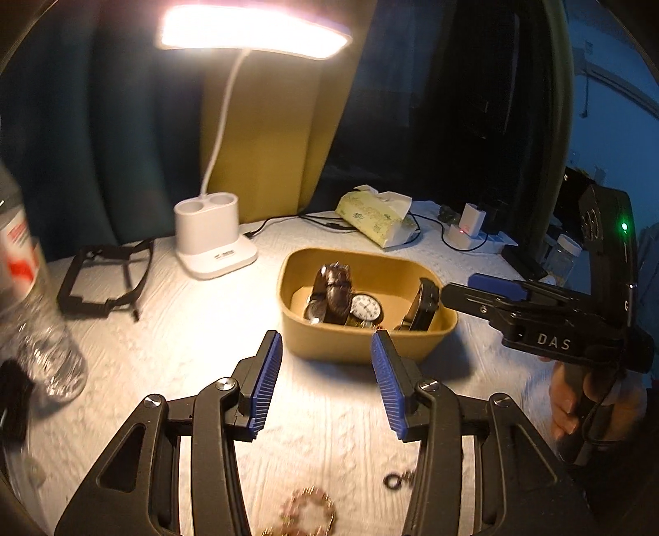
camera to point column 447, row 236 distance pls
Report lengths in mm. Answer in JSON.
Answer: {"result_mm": 500}
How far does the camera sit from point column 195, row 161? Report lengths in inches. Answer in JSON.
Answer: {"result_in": 13.0}
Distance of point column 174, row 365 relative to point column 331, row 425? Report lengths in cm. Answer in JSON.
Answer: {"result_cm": 14.2}
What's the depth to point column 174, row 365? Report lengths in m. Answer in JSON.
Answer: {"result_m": 0.181}
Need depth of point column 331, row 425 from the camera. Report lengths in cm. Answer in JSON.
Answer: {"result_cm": 16.8}
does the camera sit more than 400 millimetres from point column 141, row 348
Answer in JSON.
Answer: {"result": false}
